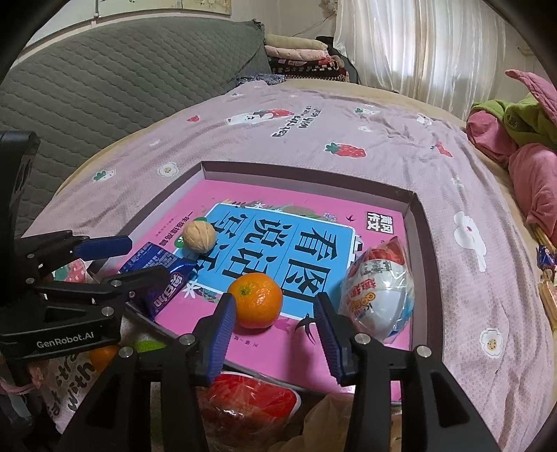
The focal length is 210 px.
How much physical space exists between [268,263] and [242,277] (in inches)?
1.90

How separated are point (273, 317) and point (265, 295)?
0.016m

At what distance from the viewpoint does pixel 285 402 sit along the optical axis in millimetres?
83

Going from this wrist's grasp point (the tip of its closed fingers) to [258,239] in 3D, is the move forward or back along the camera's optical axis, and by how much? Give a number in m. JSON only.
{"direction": "forward", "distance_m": 0.080}

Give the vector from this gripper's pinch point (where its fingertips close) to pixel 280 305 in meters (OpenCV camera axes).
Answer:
(0.002, 0.004, 0.007)

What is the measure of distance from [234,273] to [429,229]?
0.188 metres

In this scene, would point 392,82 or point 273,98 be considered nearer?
point 273,98

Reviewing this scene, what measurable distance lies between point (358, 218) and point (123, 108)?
2.802ft

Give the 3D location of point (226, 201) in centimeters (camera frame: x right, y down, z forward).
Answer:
(-6.4, -5.3, 26.3)

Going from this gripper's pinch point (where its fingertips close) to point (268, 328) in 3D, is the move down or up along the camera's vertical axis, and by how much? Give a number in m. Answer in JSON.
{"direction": "down", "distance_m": 0.025}

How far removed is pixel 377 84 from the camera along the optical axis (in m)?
1.712

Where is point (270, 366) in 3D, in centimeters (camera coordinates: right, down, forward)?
(-0.4, 8.2, 12.6)

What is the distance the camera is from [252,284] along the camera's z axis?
13.5 centimetres

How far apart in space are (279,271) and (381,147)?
1.152 ft

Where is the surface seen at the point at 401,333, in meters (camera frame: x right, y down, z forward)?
(0.094, 0.068, 0.130)

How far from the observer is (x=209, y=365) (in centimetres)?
6.5

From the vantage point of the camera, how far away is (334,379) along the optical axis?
0.115 meters

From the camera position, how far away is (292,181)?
265mm

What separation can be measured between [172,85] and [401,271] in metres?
1.056

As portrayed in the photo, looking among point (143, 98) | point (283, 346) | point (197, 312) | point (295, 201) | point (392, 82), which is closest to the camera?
point (283, 346)

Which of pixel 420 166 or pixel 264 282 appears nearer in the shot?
pixel 264 282

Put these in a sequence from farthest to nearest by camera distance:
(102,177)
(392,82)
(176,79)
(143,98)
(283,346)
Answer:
(392,82) → (176,79) → (143,98) → (102,177) → (283,346)

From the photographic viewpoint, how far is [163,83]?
0.622 meters

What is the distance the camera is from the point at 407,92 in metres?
1.637

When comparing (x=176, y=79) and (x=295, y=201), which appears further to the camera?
(x=176, y=79)

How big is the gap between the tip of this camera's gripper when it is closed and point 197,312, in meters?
0.072

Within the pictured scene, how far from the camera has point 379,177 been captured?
294mm
